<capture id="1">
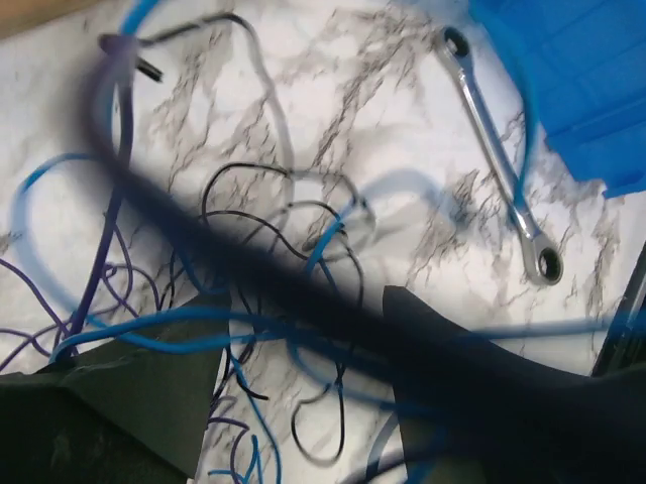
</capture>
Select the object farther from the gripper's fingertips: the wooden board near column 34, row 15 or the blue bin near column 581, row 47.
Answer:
blue bin
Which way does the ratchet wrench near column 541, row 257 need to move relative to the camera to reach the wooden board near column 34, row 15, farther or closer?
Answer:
closer
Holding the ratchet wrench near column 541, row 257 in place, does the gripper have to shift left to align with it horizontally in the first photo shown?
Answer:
no
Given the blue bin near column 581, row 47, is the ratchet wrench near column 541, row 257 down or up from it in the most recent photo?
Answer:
down
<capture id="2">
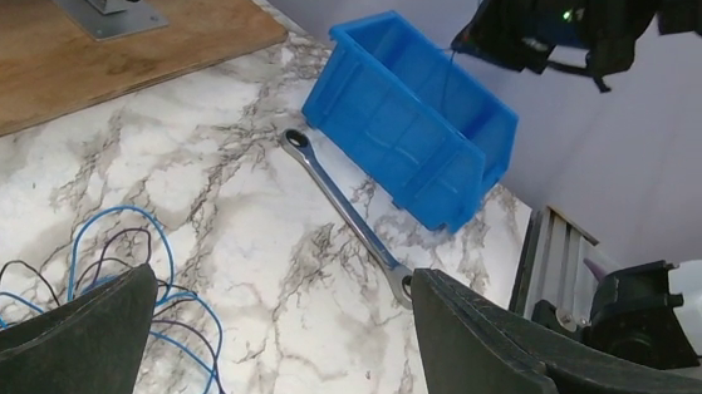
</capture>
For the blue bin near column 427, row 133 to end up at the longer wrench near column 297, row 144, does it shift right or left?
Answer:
left
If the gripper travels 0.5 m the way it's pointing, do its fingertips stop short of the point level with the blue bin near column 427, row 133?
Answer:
no
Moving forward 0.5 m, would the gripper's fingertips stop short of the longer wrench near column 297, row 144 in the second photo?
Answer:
no
